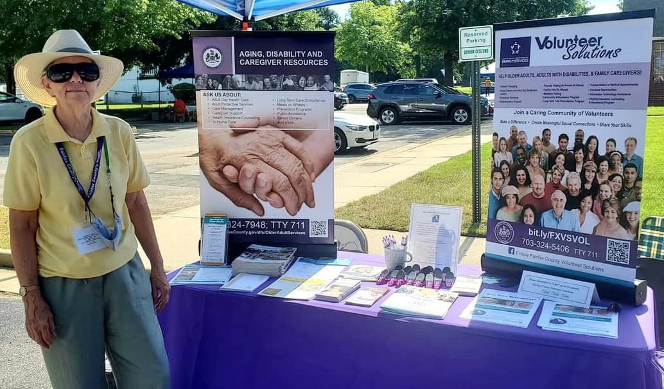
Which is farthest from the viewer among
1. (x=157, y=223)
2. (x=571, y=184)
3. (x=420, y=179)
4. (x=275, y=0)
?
(x=420, y=179)

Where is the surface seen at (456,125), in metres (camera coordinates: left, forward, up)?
(-4.44, 20.68, 2.47)

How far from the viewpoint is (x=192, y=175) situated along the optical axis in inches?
463

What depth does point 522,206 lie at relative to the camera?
9.50 feet

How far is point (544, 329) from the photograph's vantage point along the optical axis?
7.86ft

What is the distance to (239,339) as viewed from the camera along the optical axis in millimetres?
2927

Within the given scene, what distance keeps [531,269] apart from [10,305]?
14.9ft

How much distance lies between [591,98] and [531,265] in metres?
0.86

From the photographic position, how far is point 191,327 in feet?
9.98

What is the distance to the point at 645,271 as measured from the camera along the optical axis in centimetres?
329

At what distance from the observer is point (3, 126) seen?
2338 cm

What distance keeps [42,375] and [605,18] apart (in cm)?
399

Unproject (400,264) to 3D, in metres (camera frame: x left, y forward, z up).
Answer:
(-0.37, 3.14, -0.38)

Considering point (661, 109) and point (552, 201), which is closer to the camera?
point (552, 201)

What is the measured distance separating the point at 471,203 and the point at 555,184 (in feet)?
16.9

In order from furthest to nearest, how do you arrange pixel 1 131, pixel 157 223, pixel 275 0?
pixel 1 131 > pixel 157 223 > pixel 275 0

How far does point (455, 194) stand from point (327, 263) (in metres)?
5.29

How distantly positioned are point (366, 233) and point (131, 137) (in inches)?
177

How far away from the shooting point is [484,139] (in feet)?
53.3

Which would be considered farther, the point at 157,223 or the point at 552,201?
the point at 157,223

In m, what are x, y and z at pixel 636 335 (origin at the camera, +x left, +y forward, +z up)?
(-1.21, 2.32, -0.56)

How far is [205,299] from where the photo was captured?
3016 mm

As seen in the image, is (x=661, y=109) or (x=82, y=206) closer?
(x=82, y=206)
